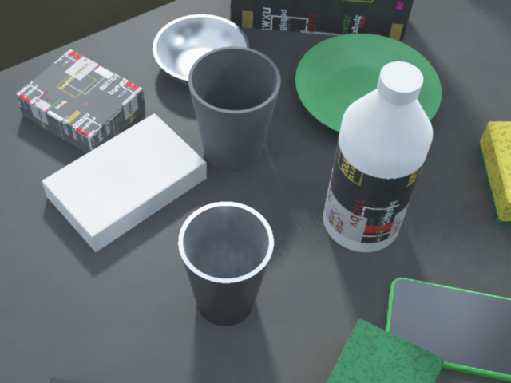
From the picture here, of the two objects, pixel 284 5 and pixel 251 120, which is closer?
pixel 251 120

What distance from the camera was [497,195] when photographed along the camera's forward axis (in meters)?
0.657

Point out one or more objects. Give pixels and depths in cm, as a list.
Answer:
- box (124, 181): 64.0 cm
- bottle (378, 161): 53.6 cm

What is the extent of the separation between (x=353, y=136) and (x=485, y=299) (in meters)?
0.187

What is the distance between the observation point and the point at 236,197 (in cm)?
66.6

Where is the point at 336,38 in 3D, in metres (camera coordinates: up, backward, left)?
(0.160, -0.765, -0.085)

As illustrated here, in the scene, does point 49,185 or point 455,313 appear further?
point 49,185

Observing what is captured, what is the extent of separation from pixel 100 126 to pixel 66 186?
6.9 centimetres

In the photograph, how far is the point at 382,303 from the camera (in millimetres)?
608

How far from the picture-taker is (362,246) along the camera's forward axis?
2.064 ft

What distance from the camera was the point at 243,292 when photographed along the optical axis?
534 mm

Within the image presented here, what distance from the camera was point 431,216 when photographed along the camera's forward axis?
66.2 centimetres

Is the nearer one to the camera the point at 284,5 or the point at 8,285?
the point at 8,285

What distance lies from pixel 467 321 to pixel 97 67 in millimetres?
415

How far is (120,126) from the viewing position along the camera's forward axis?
2.293 ft

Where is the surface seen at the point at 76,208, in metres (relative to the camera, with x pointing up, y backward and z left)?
(-0.015, -0.621, 0.153)

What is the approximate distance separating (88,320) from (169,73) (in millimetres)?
258

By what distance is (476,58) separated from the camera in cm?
78.5
